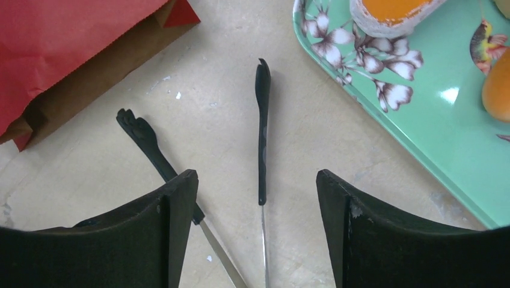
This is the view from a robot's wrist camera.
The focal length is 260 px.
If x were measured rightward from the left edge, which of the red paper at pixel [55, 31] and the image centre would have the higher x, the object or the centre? the centre
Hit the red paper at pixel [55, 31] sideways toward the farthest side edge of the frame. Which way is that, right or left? right
